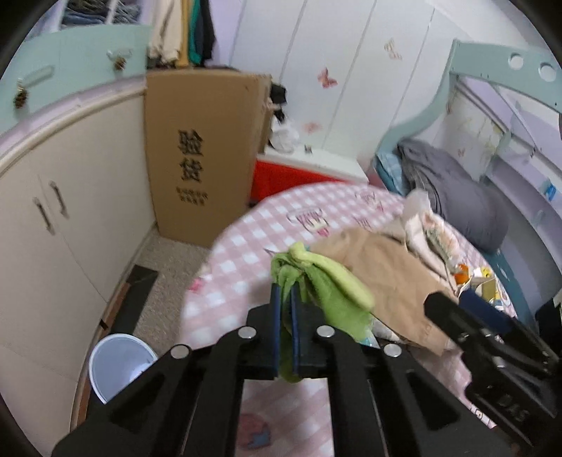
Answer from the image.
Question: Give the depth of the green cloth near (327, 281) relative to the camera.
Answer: From the lens, the green cloth near (327, 281) is about 12.2 centimetres away.

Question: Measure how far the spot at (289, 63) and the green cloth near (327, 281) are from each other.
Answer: The real-world distance between the spot at (289, 63) and the green cloth near (327, 281) is approximately 136.2 centimetres.

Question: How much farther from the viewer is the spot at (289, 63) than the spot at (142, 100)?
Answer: The extra depth of the spot at (289, 63) over the spot at (142, 100) is 42.3 centimetres.

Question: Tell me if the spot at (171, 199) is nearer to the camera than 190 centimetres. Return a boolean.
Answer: true

